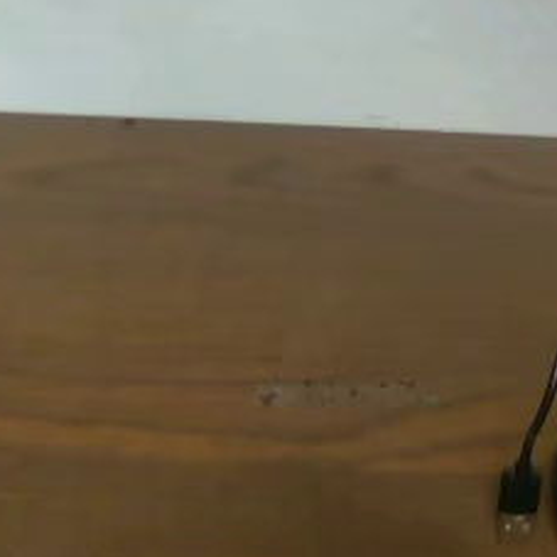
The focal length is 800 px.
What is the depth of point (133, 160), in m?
0.552
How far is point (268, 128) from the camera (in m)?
0.608
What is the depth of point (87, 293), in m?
0.420
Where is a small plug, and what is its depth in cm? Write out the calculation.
Pixel: (518, 479)
Edges: (520, 462), (520, 541)
Size in the image = 541 - 462 = 79 px
Real size: about 3.2 cm
Distance from the camera = focal length * real size / size in the image = 800 * 3.2 / 79 = 32.4 cm
